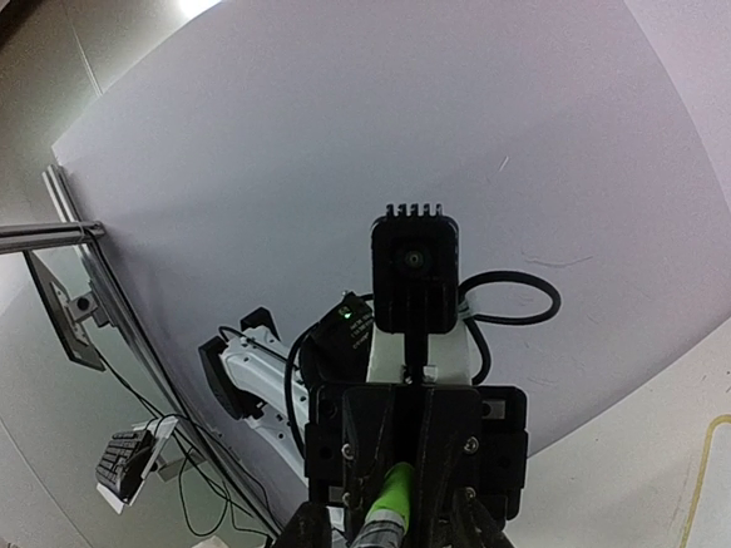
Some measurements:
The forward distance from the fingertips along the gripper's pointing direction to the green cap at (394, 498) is 1.2 centimeters.
